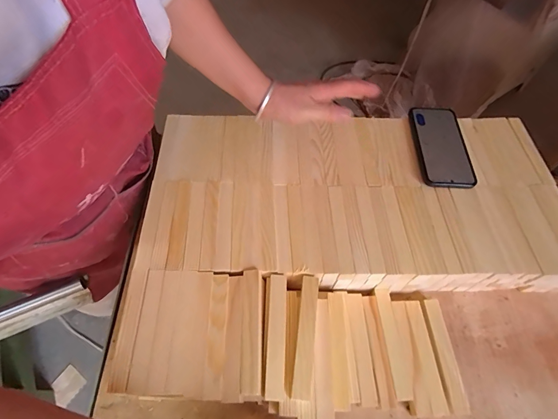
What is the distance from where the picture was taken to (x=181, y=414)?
0.412 meters

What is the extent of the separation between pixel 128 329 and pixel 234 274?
141 millimetres

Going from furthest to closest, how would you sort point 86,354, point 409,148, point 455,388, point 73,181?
point 86,354
point 409,148
point 455,388
point 73,181

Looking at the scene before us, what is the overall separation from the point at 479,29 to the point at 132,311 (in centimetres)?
174.2

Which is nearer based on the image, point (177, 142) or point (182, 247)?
point (182, 247)

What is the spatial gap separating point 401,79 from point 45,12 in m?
1.780

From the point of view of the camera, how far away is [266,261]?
17.19 inches

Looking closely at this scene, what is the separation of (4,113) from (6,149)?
2.4 centimetres

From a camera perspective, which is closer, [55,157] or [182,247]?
[55,157]

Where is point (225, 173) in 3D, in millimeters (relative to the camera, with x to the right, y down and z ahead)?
(-83, -55, 510)

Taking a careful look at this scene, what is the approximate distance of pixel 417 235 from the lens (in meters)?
0.467

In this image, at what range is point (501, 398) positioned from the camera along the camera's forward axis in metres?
0.431

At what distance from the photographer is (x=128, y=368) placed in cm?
36.8

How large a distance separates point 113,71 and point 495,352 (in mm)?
562

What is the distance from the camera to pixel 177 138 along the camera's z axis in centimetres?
54.3

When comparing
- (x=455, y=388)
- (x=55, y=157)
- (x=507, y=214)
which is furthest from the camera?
(x=507, y=214)

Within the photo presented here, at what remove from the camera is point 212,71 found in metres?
0.435

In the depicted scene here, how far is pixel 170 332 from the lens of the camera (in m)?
0.388

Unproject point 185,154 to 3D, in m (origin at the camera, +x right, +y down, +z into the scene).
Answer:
(-0.152, -0.089, 0.528)

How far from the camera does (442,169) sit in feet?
1.644

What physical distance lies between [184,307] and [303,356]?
0.508ft

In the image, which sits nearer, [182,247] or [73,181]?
[73,181]

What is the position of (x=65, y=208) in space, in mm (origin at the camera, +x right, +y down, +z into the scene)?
(-191, -1, 290)
